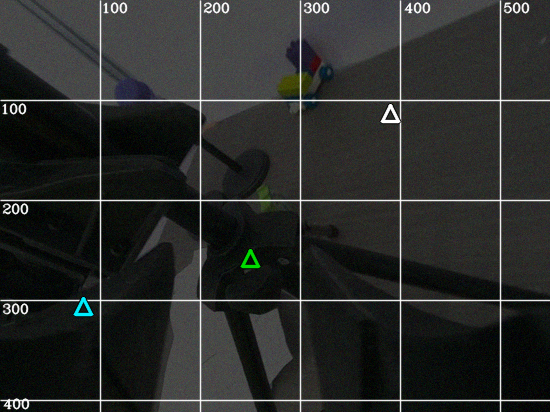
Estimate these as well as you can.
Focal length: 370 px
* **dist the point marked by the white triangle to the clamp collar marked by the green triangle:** 0.45 m
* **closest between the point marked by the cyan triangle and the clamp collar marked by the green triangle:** The point marked by the cyan triangle
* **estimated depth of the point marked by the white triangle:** 0.55 m
